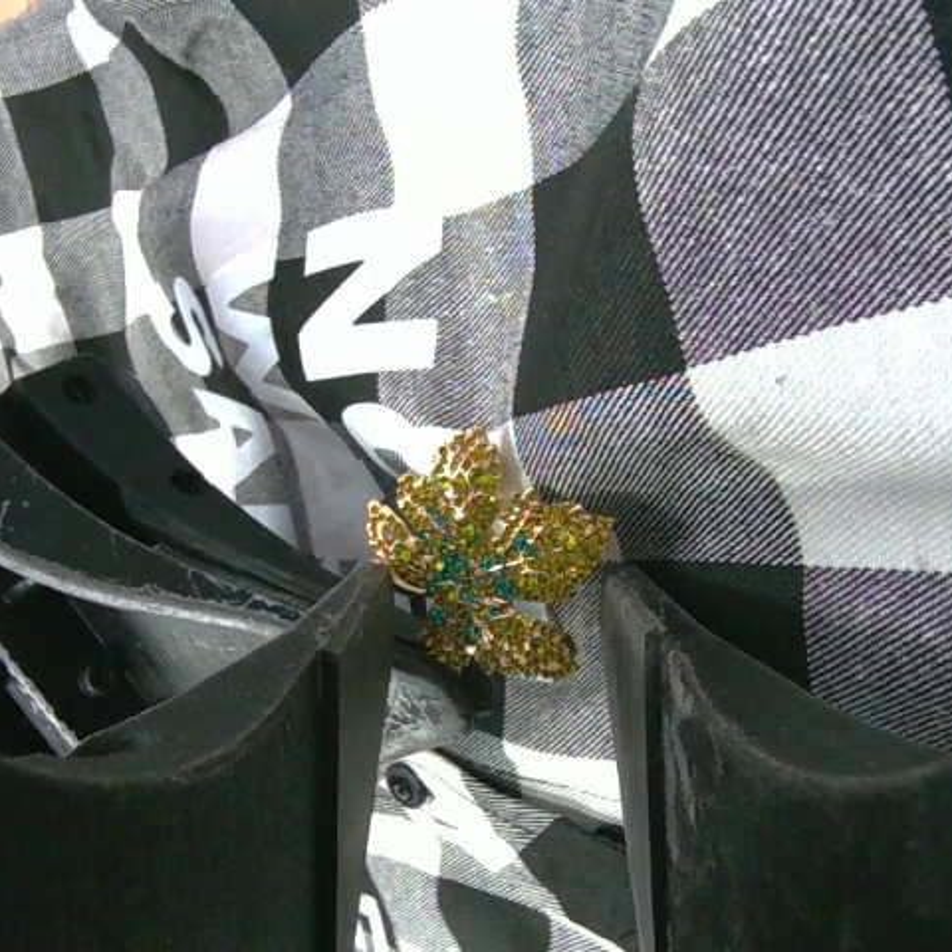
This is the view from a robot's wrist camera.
- I need to center on the black button at (405, 784). Shift left or right?
- Pretty sure it's left.
- How far apart are the fingertips and the fabric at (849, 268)?
- That's about 7.5 centimetres.
- What's the fingertip-to-target distance if the target is the gold brooch?
- 0.7 centimetres.
